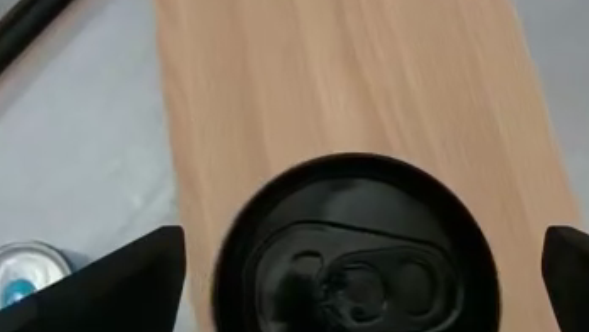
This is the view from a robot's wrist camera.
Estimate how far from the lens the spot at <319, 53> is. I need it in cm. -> ~28.5 cm.
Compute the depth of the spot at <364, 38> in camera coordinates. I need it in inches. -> ~11.4 in.
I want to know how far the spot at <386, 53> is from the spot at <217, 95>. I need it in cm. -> ~9.1 cm.
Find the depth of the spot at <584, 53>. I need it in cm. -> ~46.1 cm.
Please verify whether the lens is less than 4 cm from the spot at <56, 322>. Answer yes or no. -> No.
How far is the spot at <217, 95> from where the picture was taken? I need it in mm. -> ~276 mm.
